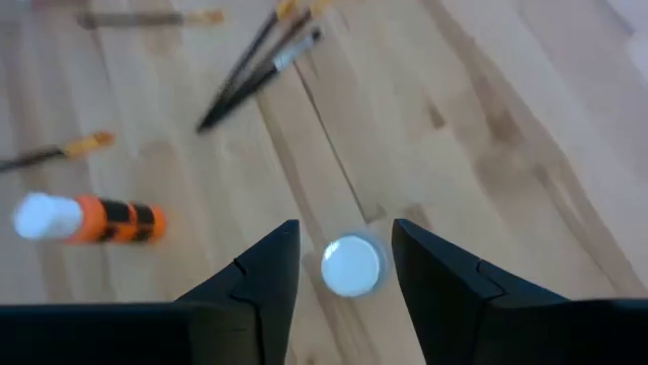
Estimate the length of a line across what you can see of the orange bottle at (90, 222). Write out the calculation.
Actual size ≈ 3.1 cm
Opposite edges: (89, 241), (92, 196)
Size in pixels = √((92 - 89)² + (241 - 196)²) = 45 px
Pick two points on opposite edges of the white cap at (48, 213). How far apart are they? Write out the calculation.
Actual size ≈ 2.6 cm
Opposite edges: (48, 195), (48, 238)
Size in pixels = 238 - 195 = 43 px
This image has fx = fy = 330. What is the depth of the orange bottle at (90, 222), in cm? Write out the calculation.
Distance from the camera = focal length × actual size / size in pixels = 330 × 3.1 / 45 = 22.7 cm
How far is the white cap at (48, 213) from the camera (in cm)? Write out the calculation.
Distance from the camera = focal length × actual size / size in pixels = 330 × 2.6 / 43 = 20.0 cm
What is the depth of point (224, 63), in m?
0.305
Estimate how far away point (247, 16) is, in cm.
30.9
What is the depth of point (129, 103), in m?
0.320
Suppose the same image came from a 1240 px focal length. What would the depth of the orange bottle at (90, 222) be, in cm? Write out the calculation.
Distance from the camera = focal length × actual size / size in pixels = 1240 × 3.1 / 45 = 85.4 cm
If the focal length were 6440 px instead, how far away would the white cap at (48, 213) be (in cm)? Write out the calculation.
Distance from the camera = focal length × actual size / size in pixels = 6440 × 2.6 / 43 = 389.4 cm
